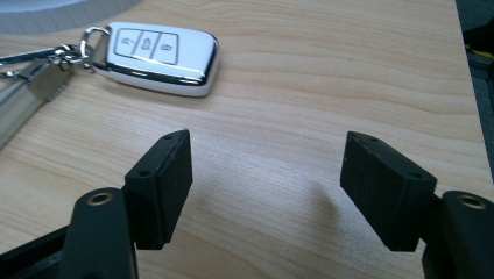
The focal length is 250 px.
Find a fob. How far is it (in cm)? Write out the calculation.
Location: (160, 58)
Edge pixels: (95, 48), (217, 67)
Apparent size = √((217 - 95)² + (67 - 48)²) = 123 px
Physical size ≈ 6.7 cm
Depth = focal length · physical size / apparent size = 250 · 6.7 / 123 = 13.6 cm
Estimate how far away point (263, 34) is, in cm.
16.6
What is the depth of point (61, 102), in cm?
13.5
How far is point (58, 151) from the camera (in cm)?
12.0
